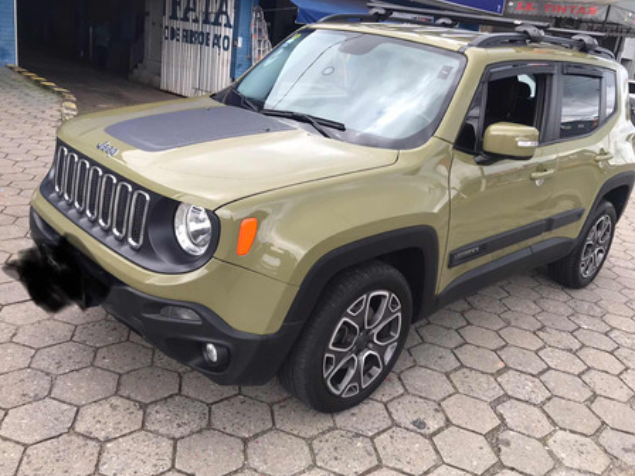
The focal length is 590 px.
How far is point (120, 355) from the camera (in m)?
3.029
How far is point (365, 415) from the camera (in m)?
2.840
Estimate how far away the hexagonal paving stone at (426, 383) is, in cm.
319.5
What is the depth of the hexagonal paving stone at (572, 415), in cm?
308.8
